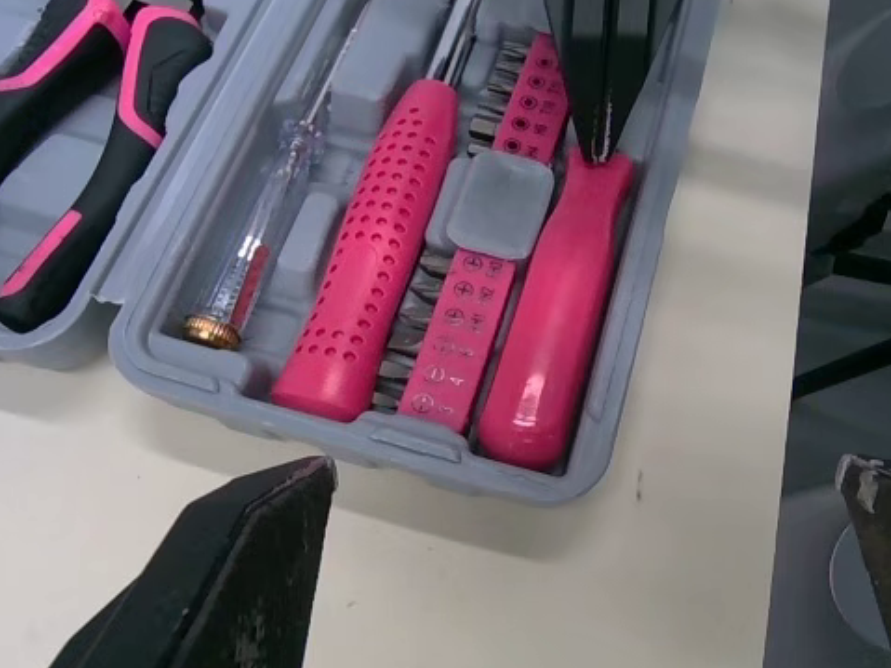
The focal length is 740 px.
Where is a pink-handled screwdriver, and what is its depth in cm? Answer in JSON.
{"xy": [328, 378], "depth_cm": 16.6}
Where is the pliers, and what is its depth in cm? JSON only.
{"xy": [129, 25], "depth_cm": 20.5}
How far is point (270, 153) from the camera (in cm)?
19.7
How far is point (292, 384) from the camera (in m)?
0.166
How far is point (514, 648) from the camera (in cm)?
16.7
